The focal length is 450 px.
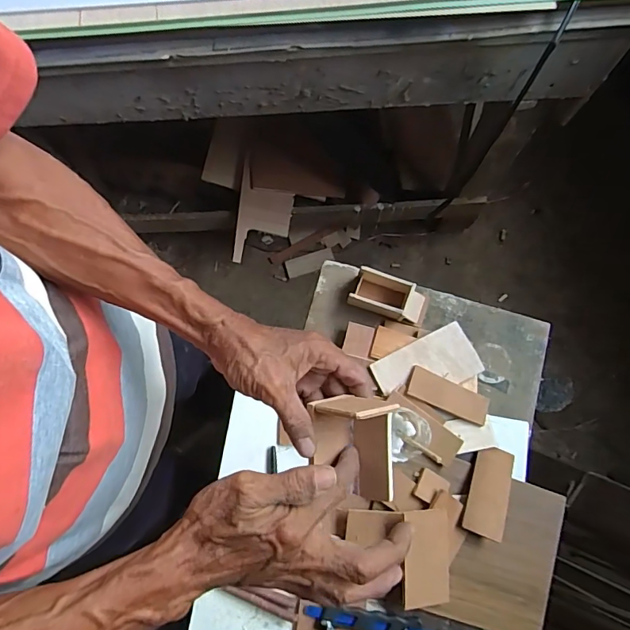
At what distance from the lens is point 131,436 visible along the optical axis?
0.401 meters

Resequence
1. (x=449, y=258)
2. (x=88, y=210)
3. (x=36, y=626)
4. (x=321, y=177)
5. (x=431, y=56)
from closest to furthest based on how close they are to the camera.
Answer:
(x=36, y=626), (x=88, y=210), (x=431, y=56), (x=321, y=177), (x=449, y=258)

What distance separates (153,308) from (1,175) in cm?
12.9

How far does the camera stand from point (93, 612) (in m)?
0.273

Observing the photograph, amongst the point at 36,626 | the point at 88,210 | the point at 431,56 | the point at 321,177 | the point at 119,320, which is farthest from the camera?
the point at 321,177

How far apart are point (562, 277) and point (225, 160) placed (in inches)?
38.43

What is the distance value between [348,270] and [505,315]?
0.239 m

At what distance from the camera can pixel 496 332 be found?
0.656 metres

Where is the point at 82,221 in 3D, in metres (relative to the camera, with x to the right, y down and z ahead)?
(-0.166, -0.066, 0.321)

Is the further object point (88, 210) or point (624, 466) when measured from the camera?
point (624, 466)

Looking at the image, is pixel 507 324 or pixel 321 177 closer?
pixel 507 324

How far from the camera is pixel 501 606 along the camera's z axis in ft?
1.833

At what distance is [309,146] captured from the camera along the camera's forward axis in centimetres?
115.4

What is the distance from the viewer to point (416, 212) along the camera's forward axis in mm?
1115

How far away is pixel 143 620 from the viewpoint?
287mm

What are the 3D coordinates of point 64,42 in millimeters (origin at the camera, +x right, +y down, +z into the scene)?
(-320, -349, 578)

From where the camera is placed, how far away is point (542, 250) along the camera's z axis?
1284 millimetres

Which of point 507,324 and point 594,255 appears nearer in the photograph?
point 507,324

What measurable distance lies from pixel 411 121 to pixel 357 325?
837 mm

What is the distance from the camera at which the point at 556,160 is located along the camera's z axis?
128.3cm

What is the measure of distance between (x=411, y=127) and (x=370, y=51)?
665 millimetres

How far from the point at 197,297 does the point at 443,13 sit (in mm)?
517

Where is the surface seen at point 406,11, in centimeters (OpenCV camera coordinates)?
(11.7, -38.9, 57.9)
